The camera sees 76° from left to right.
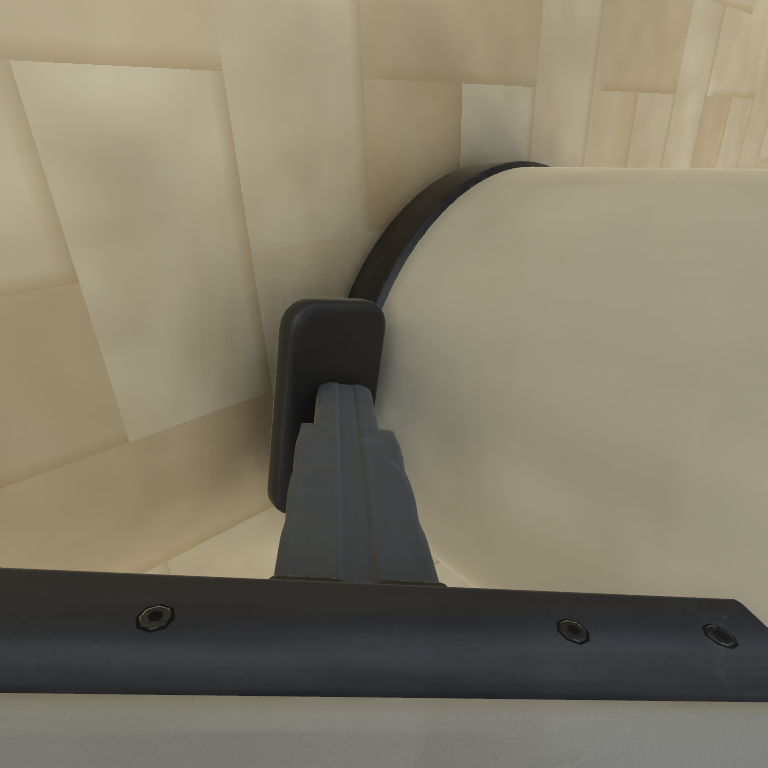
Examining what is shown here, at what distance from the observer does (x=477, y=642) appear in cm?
6.8

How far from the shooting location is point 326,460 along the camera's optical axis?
0.136 meters

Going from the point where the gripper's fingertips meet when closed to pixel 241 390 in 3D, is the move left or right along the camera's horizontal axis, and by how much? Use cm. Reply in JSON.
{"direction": "left", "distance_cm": 4.8}

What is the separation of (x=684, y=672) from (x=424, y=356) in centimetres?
15.4

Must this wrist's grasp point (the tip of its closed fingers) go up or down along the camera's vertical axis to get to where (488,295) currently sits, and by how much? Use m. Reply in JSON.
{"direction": "up", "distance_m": 0.047}

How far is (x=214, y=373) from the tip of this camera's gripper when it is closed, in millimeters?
60

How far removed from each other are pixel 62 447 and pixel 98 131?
11.3 centimetres

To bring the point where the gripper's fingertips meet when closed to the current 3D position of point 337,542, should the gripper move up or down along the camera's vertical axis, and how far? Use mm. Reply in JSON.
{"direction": "down", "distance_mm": 21}

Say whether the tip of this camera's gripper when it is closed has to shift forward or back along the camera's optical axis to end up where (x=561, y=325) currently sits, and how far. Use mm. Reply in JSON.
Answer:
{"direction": "back", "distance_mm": 34}

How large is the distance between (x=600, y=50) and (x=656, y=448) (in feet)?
0.999

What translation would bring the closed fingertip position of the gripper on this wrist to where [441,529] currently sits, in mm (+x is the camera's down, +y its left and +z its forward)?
(55, -44, 16)

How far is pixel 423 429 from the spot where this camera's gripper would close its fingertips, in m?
0.036

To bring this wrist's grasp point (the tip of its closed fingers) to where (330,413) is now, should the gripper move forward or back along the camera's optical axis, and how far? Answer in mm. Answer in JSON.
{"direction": "back", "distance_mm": 38}

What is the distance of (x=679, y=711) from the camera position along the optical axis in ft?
0.201

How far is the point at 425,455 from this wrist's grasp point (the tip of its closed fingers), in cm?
4.1

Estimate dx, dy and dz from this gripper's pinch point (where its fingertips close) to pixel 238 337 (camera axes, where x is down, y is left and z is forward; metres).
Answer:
(-0.032, 0.047, 0.012)

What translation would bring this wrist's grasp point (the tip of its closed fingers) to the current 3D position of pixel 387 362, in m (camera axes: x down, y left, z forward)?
(-0.021, -0.019, 0.020)

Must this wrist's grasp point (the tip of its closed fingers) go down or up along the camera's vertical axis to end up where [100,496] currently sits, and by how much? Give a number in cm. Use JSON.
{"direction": "down", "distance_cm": 3.5}

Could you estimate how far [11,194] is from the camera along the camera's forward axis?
0.154m

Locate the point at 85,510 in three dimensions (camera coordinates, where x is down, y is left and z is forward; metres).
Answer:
(0.051, 0.121, 0.199)
